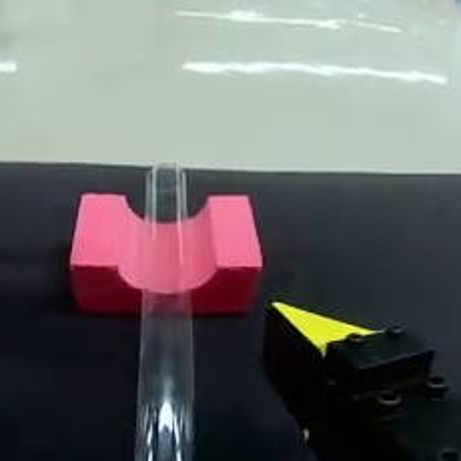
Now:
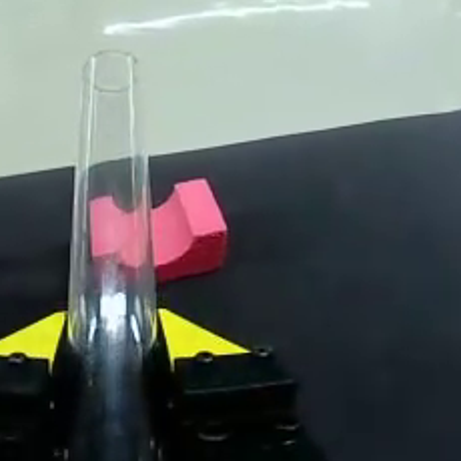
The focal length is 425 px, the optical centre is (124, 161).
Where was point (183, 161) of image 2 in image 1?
[226, 179]
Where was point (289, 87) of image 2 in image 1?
[357, 149]
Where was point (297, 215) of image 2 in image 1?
[351, 264]
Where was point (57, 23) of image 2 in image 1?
[135, 48]
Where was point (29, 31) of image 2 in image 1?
[106, 52]
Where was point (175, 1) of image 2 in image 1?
[256, 46]
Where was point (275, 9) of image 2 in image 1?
[354, 69]
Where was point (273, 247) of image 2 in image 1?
[315, 297]
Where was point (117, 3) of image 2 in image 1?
[198, 39]
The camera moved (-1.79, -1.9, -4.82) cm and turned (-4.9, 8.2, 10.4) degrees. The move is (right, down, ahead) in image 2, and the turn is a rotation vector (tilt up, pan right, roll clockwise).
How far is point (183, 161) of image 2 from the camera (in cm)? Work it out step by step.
Same point in image 1: (226, 179)
Lens distortion: small
Corrected for the turn = (226, 179) rotated by (4.9, -8.2, -10.4) degrees = (162, 130)
Disparity in y = 130 - 161 = -31 px
Pixels from centre = 130 - 161 = -31 px
Depth = (focal length × move down - pixels from centre × move ahead) / disparity = (425 × (-1.9) - (-31) × (-4.82)) / (-31) = (-807.5 - 149.42) / (-31) = -956.92 / (-31) = 30.9 cm
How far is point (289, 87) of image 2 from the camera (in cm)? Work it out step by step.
Same point in image 1: (357, 149)
Lens distortion: too large to triangulate
Estimated depth ≈ 178.0 cm
